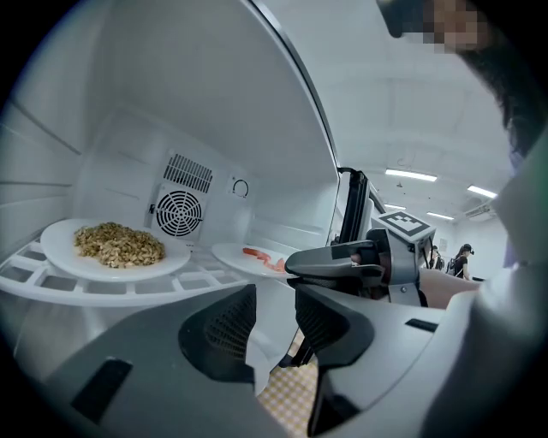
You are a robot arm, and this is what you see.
### How far is pixel (238, 110) from me, looking through this camera in inches?
4.8 inches

### Please report the distance between the lens and the fan grille at (178, 212). Report lengths in inches.
7.5 inches

### Say the depth of pixel (358, 291). Report lengths in inches.
4.6 inches

### I'd like to know which is nearer the camera: pixel (282, 181) or pixel (179, 147).
pixel (179, 147)

### Tell me if pixel (275, 100) is nearer to the camera than 2.4 inches. Write 1 for yes and 0 for no.
0

### Tell me how far into the scene pixel (180, 145) sits, measured from the camera. Report lengths in inches.
6.8 inches

### Checking: how far is pixel (289, 113) from my camera right now in inches?
4.6 inches

